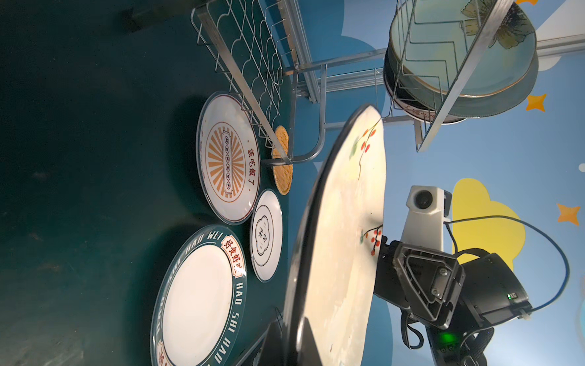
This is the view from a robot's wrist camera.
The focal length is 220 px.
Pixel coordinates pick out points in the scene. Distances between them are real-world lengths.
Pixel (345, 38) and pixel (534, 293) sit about 82.7 cm from each other.
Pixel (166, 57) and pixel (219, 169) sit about 14.4 cm from each other.
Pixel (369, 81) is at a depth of 79.3 cm.
